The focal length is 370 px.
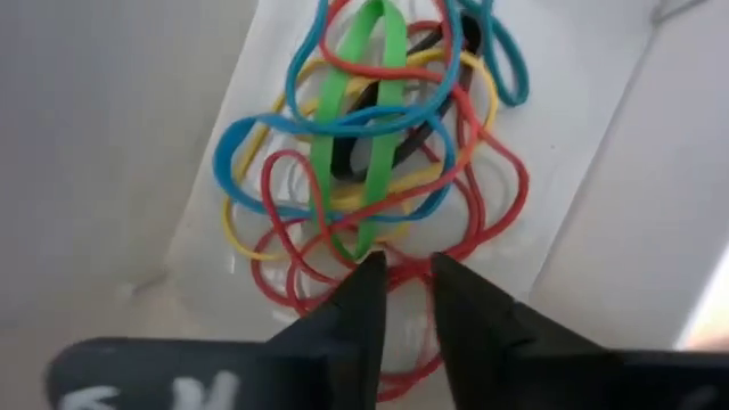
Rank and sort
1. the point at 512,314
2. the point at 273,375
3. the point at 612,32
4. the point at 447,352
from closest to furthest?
the point at 273,375 < the point at 512,314 < the point at 447,352 < the point at 612,32

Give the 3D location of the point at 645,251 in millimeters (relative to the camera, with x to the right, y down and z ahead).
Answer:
(96, 14, 126)

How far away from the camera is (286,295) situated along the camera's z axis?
0.128 metres

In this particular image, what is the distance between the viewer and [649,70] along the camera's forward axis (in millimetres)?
121

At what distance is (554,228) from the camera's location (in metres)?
0.125

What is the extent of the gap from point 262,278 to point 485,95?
95 mm

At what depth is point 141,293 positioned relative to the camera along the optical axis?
0.397 ft

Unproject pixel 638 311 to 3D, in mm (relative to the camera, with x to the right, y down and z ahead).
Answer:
(95, 36, 128)

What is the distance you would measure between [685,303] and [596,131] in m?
0.069

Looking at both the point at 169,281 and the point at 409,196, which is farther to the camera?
the point at 169,281

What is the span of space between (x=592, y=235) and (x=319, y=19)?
0.115 meters

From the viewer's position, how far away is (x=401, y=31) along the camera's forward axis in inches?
3.92

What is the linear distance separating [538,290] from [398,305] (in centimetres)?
4.9

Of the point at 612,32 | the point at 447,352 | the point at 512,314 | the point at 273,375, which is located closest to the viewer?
the point at 273,375

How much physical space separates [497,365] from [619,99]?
0.106 metres

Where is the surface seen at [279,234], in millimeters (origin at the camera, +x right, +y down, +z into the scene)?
(-28, 8, 118)

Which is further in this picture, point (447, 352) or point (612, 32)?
point (612, 32)

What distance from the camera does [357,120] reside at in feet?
0.329

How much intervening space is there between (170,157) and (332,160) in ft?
0.162

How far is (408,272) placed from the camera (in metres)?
0.125

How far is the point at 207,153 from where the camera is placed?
0.408ft

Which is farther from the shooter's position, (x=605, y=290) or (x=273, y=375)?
(x=605, y=290)

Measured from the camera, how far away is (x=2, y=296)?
7.2cm
